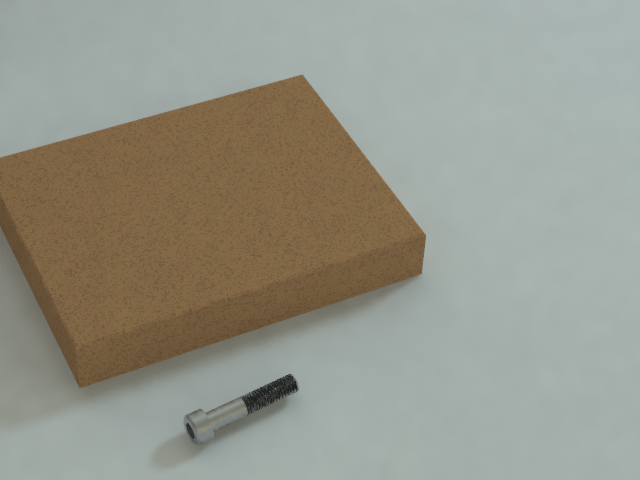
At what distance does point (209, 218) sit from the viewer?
2.073ft

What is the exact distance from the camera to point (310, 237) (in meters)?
0.63

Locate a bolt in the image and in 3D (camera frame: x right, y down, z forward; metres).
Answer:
[236, 409], at (-0.032, 0.064, 0.579)

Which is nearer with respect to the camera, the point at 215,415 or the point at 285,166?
the point at 215,415

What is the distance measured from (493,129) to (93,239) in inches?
8.11

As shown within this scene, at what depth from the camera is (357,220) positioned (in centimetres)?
63.4

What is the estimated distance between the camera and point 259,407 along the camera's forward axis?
0.58m

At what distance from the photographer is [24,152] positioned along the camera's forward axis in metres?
0.66

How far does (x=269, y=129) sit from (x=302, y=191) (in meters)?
0.04

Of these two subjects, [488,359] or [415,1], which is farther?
[415,1]

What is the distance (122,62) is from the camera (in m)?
0.74

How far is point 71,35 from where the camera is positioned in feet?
2.49

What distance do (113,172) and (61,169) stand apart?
0.073 ft

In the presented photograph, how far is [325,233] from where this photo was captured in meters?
0.63

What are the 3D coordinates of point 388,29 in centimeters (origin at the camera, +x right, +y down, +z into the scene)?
(3.5, -10.7, 77.2)

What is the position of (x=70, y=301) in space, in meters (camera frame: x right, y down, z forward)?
(-0.097, 0.024, 0.595)

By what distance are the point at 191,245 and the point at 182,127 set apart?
2.95 inches

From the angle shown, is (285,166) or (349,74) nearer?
(285,166)
